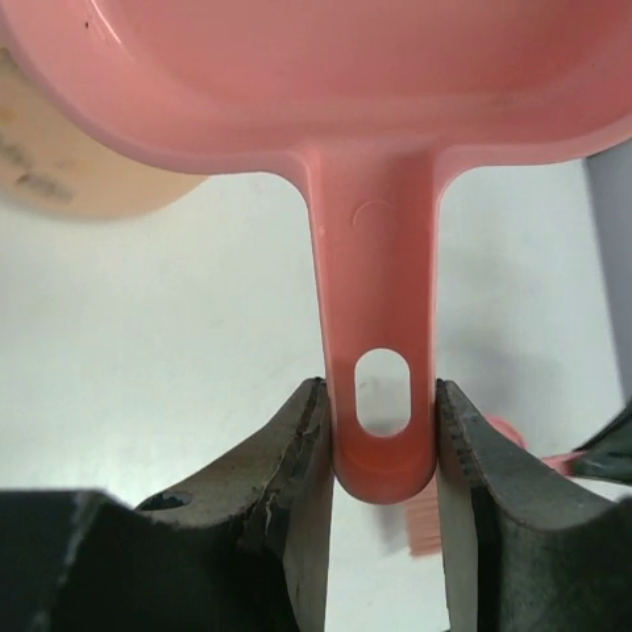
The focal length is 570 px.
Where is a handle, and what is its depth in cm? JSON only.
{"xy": [371, 190], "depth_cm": 11.2}
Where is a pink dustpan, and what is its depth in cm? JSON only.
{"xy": [364, 98], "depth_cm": 11.8}
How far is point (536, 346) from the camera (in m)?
0.760
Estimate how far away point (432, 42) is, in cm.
11.5
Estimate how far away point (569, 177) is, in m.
0.942
